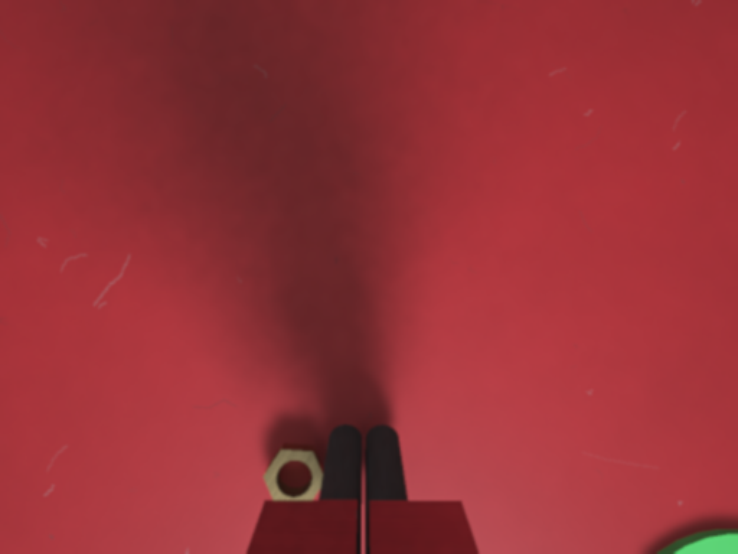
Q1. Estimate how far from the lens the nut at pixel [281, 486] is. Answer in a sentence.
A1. The camera sees the nut at pixel [281, 486] at a depth of 14.5 centimetres.

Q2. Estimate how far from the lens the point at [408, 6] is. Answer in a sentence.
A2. The camera sees the point at [408, 6] at a depth of 16.9 centimetres.

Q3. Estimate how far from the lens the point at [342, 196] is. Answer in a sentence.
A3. The camera sees the point at [342, 196] at a depth of 16.0 centimetres.

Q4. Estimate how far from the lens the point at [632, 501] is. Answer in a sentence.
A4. The camera sees the point at [632, 501] at a depth of 15.8 centimetres.

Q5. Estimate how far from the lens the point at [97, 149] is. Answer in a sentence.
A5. The camera sees the point at [97, 149] at a depth of 15.4 centimetres.

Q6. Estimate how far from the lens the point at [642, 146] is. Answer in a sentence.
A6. The camera sees the point at [642, 146] at a depth of 17.1 centimetres.

